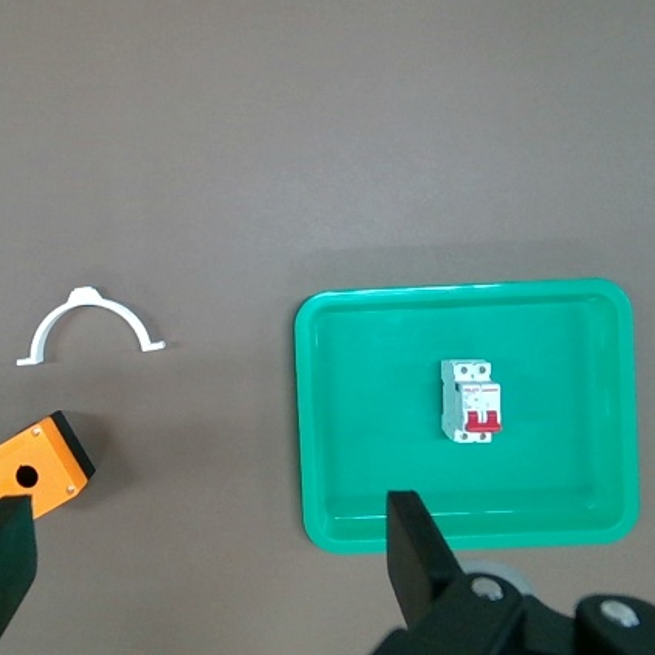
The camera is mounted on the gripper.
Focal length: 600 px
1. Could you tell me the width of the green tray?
33.6 centimetres
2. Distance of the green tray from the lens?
62.3 centimetres
